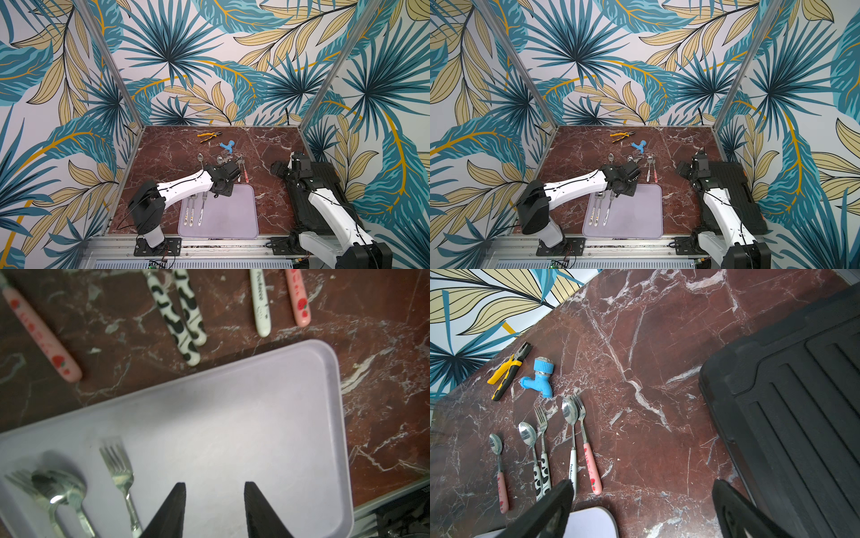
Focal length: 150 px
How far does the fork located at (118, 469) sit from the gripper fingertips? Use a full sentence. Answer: The gap from the gripper tips to the fork located at (118, 469) is around 13.0 centimeters.
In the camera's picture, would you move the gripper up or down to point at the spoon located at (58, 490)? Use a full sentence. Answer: Aiming the end effector at the spoon located at (58, 490) requires, in the camera image, a move down.
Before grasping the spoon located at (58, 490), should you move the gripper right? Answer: No
